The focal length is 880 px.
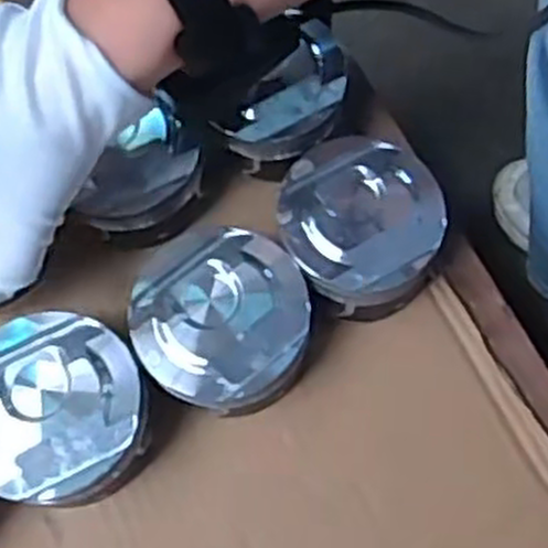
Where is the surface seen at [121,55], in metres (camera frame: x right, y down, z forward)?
(-0.060, -0.087, 0.353)

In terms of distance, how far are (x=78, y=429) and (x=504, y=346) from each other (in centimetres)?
22.6

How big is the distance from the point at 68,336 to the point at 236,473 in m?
0.111

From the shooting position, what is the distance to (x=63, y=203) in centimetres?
38.9

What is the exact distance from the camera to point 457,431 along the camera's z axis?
0.458 metres

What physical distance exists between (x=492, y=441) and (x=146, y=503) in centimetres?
17.8

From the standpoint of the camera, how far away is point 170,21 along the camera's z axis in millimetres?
350

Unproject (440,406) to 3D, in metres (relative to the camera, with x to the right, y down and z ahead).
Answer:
(0.088, 0.070, 0.461)

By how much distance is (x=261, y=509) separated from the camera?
0.454m

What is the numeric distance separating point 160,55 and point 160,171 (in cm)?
9.9

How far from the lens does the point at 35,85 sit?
358mm

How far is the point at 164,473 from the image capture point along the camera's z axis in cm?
45.5

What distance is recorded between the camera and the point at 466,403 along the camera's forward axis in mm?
459

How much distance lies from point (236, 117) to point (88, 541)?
8.72 inches

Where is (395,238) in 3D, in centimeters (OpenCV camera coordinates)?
(6.1, -1.8, 43.9)

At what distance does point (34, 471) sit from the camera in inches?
15.85

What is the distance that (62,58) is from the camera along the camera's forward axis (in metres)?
0.353

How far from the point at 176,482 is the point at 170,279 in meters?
0.105
